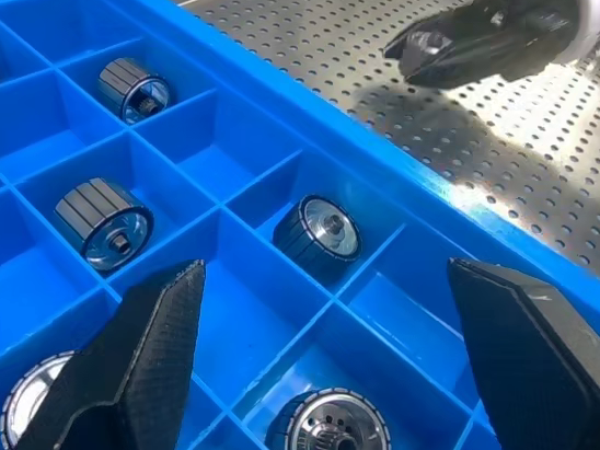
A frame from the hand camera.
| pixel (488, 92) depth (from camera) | 35.2 centimetres |
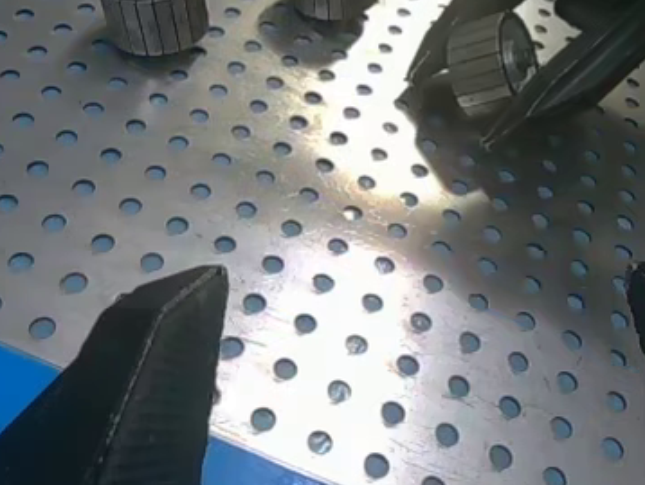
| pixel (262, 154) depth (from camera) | 23.8 centimetres |
